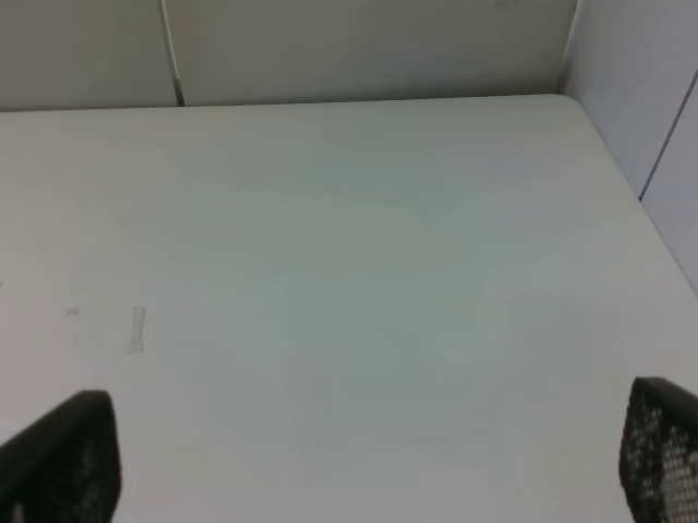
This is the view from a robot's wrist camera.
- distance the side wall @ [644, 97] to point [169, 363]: 446 mm
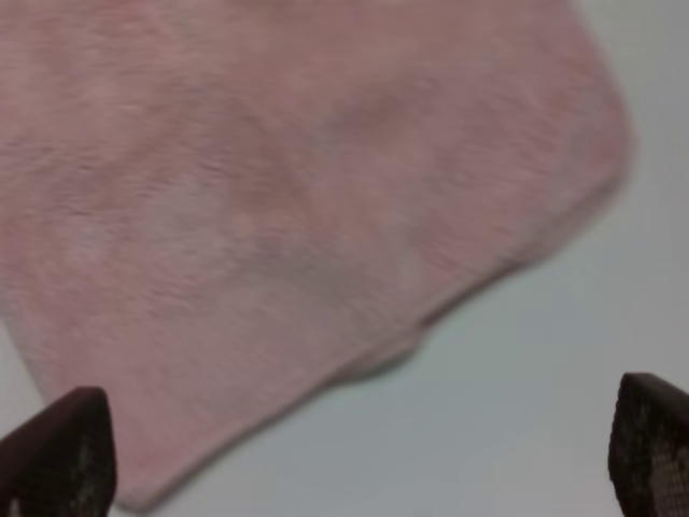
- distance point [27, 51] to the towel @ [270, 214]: 117 mm
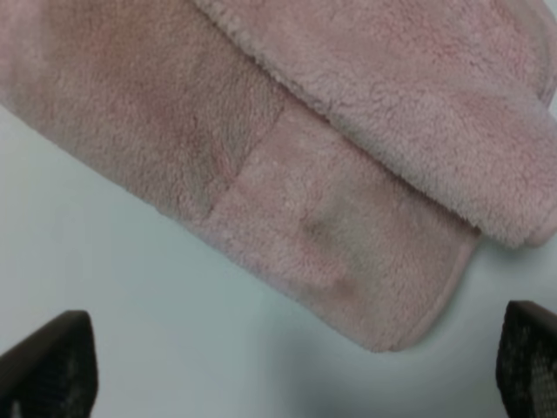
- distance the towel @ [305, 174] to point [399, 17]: 64 mm
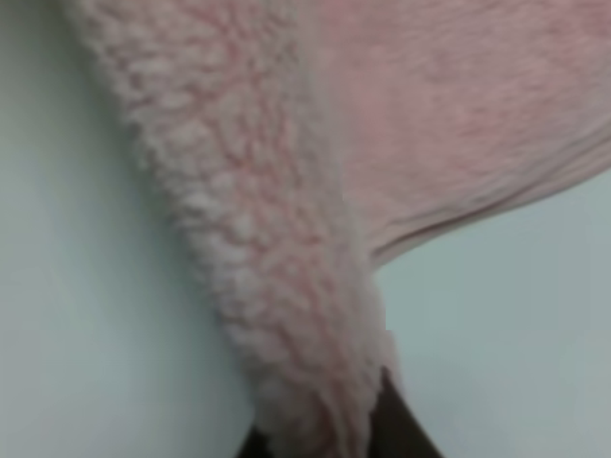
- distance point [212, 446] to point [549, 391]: 117 mm
